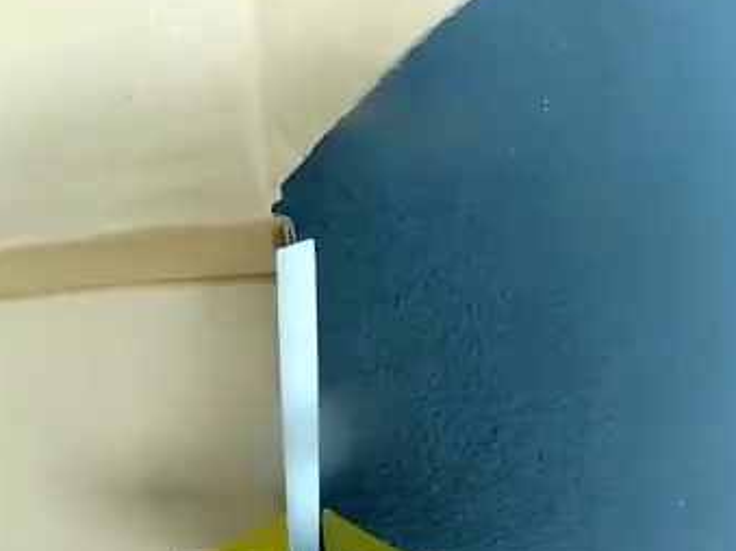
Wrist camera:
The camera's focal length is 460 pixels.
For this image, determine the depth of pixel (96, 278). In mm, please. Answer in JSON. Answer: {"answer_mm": 95}
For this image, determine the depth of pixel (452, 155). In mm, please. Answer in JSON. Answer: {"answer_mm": 118}
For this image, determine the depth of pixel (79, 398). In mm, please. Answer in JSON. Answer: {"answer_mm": 91}
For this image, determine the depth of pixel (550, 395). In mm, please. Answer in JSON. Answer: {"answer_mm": 116}
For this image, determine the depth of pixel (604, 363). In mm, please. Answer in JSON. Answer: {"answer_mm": 120}
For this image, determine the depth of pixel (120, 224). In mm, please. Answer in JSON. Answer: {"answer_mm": 94}
